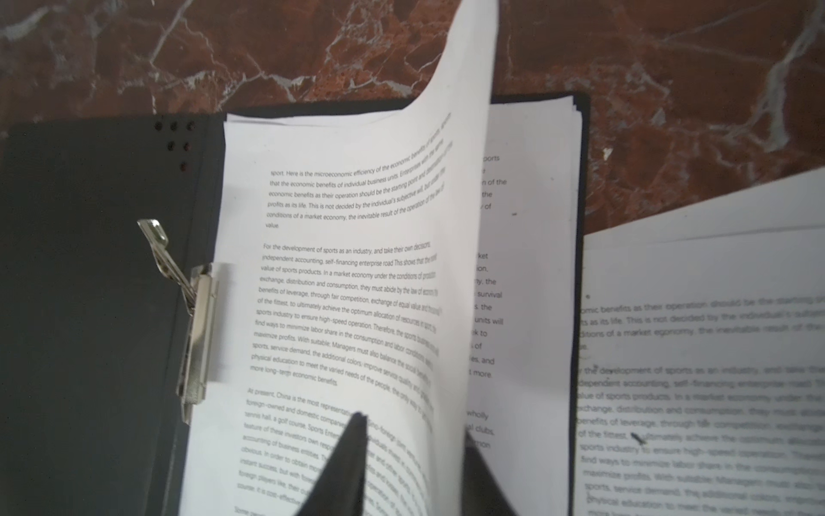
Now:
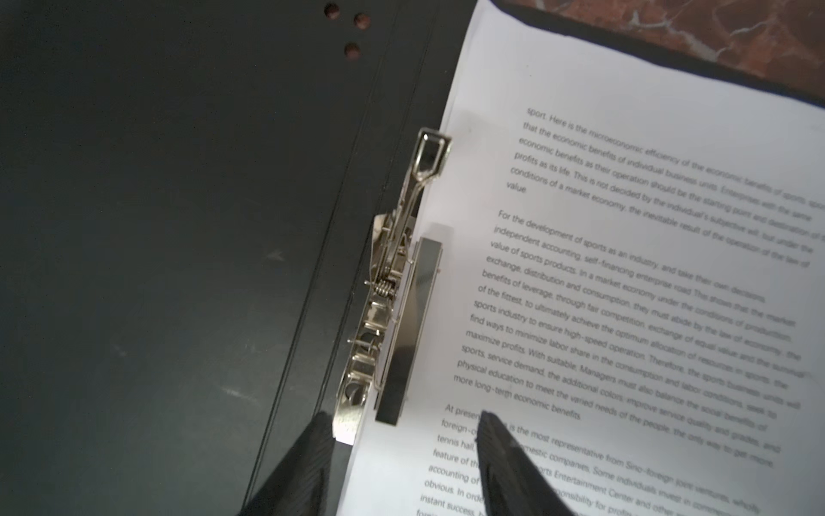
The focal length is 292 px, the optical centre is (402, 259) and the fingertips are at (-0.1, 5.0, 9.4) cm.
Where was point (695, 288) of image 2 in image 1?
[394, 258]
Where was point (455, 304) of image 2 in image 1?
[243, 315]
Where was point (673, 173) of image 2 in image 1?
[371, 181]
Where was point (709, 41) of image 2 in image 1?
[405, 81]
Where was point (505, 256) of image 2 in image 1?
[272, 274]
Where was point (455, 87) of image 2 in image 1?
[224, 173]
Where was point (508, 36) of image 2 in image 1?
[249, 132]
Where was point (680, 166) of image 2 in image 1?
[376, 173]
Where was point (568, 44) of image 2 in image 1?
[289, 123]
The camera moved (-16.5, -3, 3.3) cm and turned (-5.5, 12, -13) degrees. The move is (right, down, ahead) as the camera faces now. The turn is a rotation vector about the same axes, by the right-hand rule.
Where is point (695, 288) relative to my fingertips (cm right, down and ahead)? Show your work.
In image 1: (394, 258)
Lens distortion: small
With the camera's turn undone = (394, 258) rotated by (5.5, -12, 13) degrees = (336, 221)
Parallax in x = 336 - 695 = -359 px
Pixels from centre = 336 - 402 = -66 px
Depth = (focal length * move right - pixels from centre * move ahead) / parallax = (292 * (-16.5) - (-66) * 3.3) / (-359) = (-4818 - (-217.8)) / (-359) = -4600.2 / (-359) = 12.8 cm
Right of the camera = (x - centre x) * depth / focal length = (695 - 402) * 12.8 / 292 = 12.8 cm
Down from the camera = (y - centre y) * depth / focal length = (288 - 259) * 12.8 / 292 = 1.3 cm
From the fingertips = (right, down, depth) - fingertips = (12.8, 1.3, 12.8) - (-0.1, 5.0, 9.4) = (12.9, -3.7, 3.4) cm
Between the fingers? no
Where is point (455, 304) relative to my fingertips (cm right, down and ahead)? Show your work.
In image 1: (243, 315)
Lens distortion: small
With the camera's turn undone = (243, 315) rotated by (5.5, -12, 13) degrees = (147, 243)
Parallax in x = 147 - 455 = -308 px
Pixels from centre = 147 - 402 = -255 px
Depth = (focal length * move right - pixels from centre * move ahead) / parallax = (292 * (-16.5) - (-255) * 3.3) / (-308) = (-4818 - (-841.5)) / (-308) = -3976.5 / (-308) = 12.9 cm
Right of the camera ≈ 2.4 cm
Down from the camera ≈ 1.8 cm
From the fingertips = (right, down, depth) - fingertips = (2.4, 1.8, 12.9) - (-0.1, 5.0, 9.4) = (2.5, -3.2, 3.5) cm
Between the fingers? no
